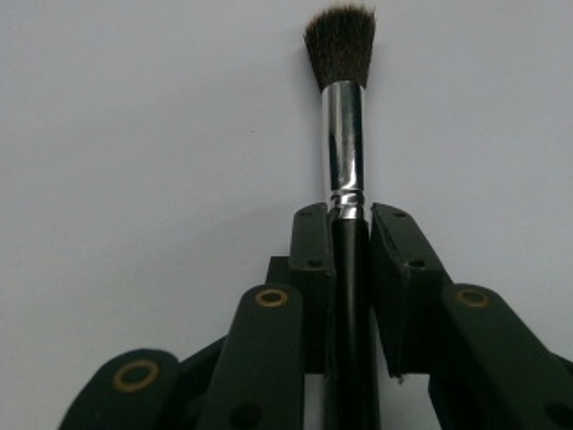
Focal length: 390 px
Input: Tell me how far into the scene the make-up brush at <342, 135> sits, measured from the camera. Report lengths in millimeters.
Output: That's 103 millimeters.
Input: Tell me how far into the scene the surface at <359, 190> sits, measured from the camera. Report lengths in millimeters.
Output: I'd say 97 millimeters.
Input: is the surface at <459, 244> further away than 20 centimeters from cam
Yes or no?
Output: no
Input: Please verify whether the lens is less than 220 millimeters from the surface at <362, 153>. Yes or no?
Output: yes
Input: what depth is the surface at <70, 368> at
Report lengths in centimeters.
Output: It's about 10.5 centimeters away.
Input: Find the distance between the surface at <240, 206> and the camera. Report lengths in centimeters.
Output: The surface at <240, 206> sits about 12.1 centimeters away.
